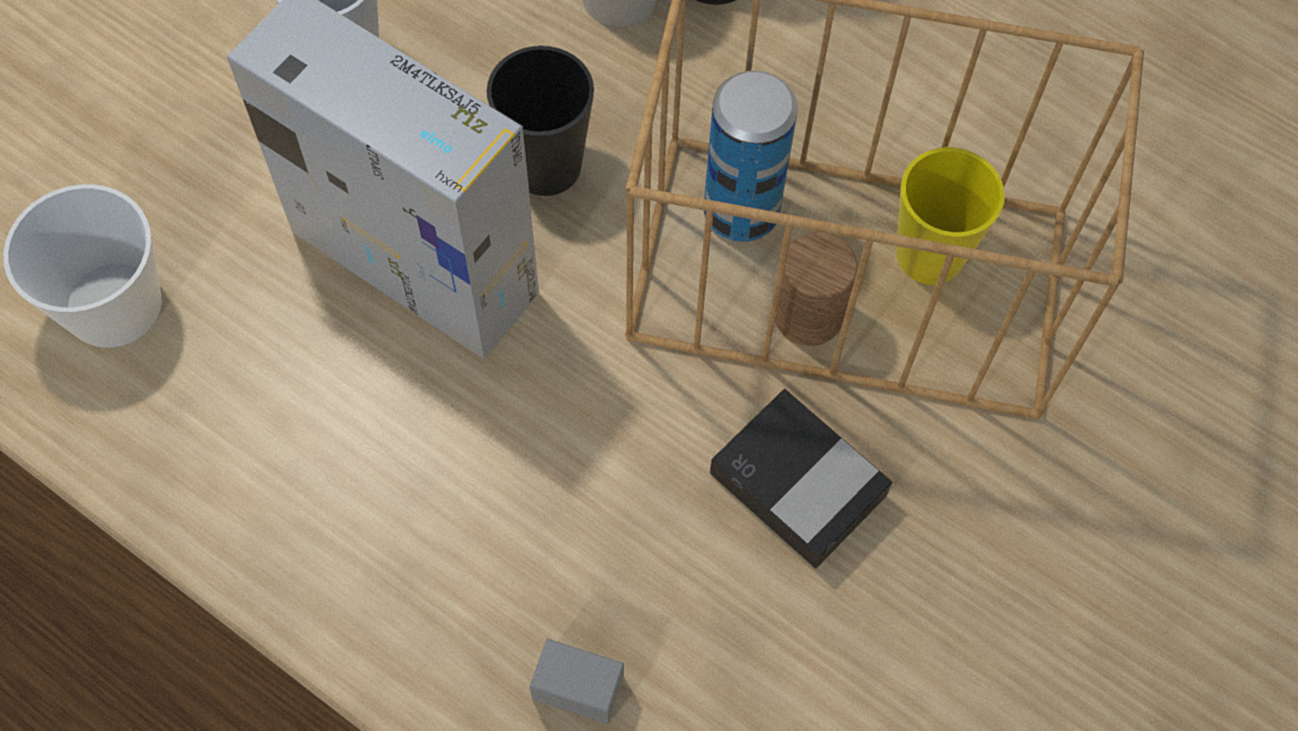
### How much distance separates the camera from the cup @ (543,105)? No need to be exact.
Around 112 cm.

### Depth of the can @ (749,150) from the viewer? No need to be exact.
Around 101 cm.

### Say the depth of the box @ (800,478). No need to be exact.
102 cm from the camera.

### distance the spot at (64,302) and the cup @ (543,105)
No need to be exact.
Looks like 35 cm.

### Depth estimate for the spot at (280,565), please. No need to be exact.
It's about 101 cm away.

